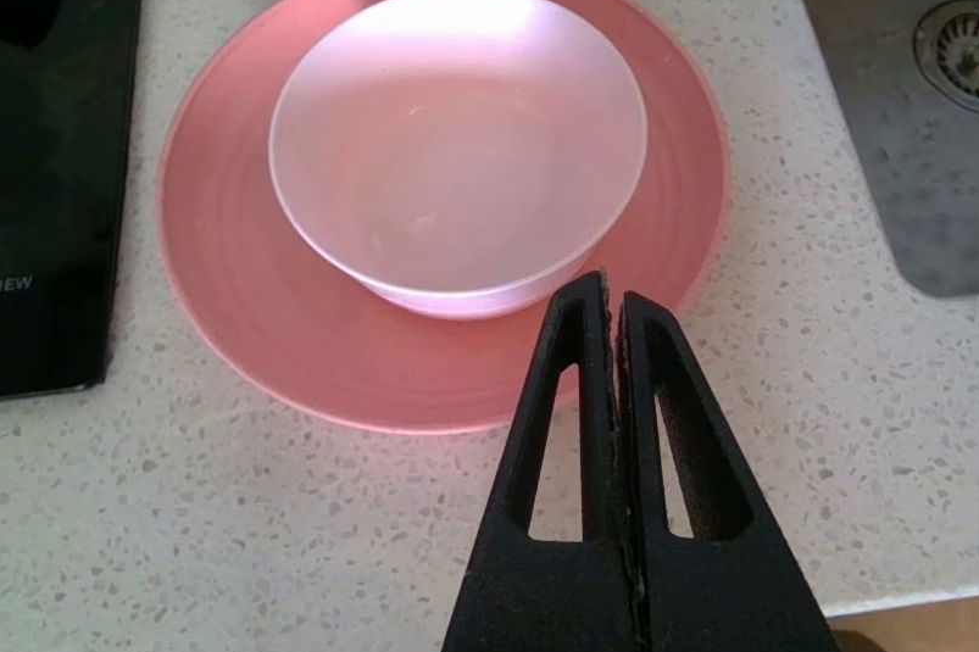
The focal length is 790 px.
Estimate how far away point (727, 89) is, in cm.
31.4
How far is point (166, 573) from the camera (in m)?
0.248
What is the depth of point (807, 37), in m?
0.326
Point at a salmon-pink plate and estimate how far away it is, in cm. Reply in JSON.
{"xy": [294, 330], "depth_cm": 25.5}
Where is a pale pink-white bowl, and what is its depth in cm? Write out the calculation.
Location: (459, 148)
Opposite edges: (351, 274), (564, 8)
Apparent span = √((564 − 351)² + (274 − 8)²) = 341 px
Actual span ≈ 11.3 cm
Distance = focal length × actual span / apparent span = 790 × 11.3 / 341 = 26.2 cm
